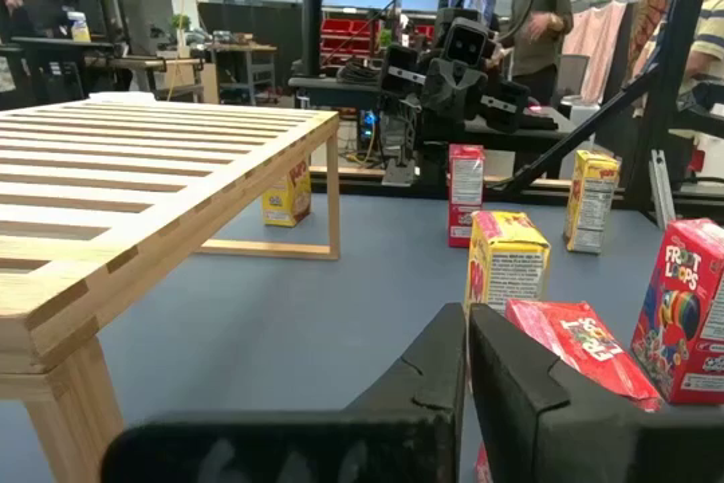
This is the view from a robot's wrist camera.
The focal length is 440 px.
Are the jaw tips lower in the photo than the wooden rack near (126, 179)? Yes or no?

yes

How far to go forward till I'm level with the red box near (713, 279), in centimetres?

16.7

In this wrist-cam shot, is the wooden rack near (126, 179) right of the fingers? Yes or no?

no

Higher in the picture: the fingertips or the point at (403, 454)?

the fingertips

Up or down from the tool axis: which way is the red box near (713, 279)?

down

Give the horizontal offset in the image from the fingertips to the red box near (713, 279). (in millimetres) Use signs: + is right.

+180

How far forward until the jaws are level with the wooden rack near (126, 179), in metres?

0.108

